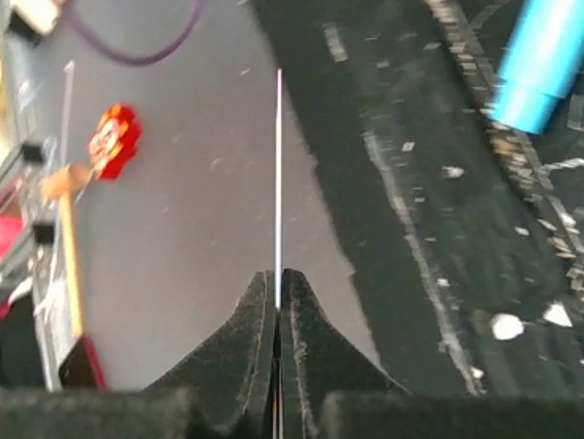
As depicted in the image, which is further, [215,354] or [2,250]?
[2,250]

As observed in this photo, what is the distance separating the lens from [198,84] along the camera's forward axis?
1.759 feet

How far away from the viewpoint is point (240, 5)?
1.644 feet

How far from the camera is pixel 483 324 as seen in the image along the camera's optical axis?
342 millimetres

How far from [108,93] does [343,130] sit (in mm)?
331

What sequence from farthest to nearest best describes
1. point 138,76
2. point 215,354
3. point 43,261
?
1. point 43,261
2. point 138,76
3. point 215,354

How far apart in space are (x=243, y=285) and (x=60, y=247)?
1.034 feet

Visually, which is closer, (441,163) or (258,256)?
(441,163)

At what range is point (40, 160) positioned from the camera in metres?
0.753

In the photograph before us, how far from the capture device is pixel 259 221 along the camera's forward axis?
0.471m

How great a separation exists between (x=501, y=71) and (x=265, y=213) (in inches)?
7.91

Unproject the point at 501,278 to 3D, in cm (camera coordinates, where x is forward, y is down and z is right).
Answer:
(33.9, 3.2, 11.4)

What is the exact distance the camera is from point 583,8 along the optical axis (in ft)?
0.937

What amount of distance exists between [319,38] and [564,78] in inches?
7.41

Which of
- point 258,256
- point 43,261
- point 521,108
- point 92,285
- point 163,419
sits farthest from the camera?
point 43,261

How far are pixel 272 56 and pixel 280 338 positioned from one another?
1.302ft

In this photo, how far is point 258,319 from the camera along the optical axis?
0.106 meters

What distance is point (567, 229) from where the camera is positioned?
0.313 meters

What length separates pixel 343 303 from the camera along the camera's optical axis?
0.410m

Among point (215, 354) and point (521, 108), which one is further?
point (521, 108)

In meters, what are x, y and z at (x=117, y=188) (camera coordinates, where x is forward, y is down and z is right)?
(0.624, -0.031, -0.176)

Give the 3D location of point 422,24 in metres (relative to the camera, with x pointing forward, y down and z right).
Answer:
(0.379, -0.120, 0.080)

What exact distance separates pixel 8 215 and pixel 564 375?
2.328 ft
